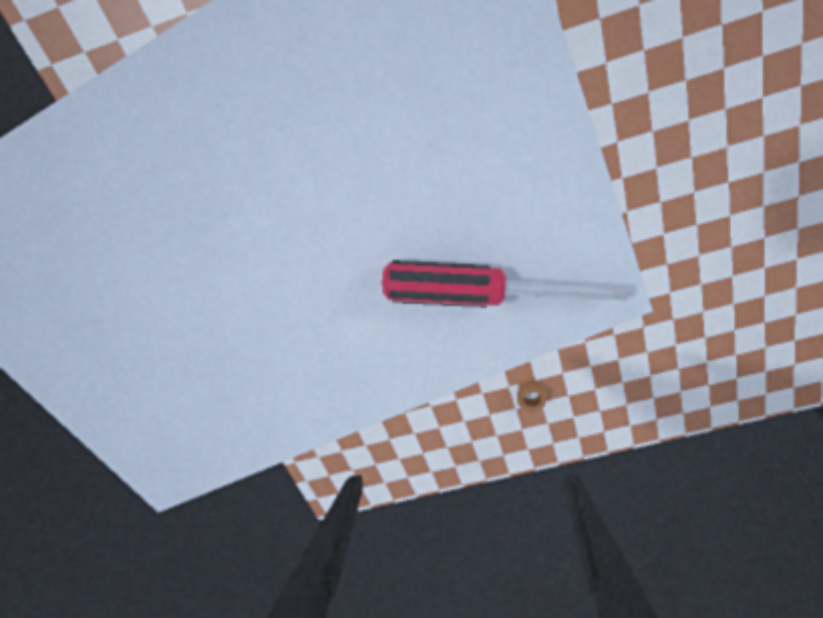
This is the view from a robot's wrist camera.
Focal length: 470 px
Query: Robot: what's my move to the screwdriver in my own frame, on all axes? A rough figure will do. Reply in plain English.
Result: The move is 7 mm to the right, 16 mm up and 145 mm forward.
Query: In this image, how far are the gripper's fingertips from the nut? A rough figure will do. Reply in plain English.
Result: My estimate: 187 mm.
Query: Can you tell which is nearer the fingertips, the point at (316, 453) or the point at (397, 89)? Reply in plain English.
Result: It's the point at (397, 89) that's closer.
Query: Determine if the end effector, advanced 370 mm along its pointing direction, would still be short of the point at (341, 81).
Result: No.
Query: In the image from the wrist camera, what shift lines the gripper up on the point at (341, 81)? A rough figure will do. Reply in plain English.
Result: Slide 64 mm to the left and 120 mm up.
